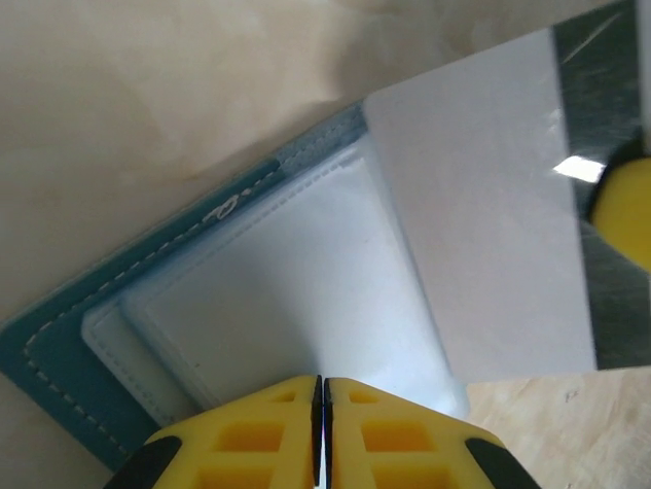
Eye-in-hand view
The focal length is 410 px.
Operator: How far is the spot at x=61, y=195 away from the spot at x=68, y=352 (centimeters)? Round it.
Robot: It's about 3 centimeters.
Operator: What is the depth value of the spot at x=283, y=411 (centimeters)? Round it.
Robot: Its depth is about 7 centimeters.
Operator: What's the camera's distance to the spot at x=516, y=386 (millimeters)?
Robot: It's 171 millimeters away.
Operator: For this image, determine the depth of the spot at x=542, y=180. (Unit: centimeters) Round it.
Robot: Somewhere near 8 centimeters.
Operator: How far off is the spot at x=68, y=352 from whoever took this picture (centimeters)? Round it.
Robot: I'd say 7 centimeters.
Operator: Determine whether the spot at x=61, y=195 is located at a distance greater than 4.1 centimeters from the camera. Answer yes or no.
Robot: yes
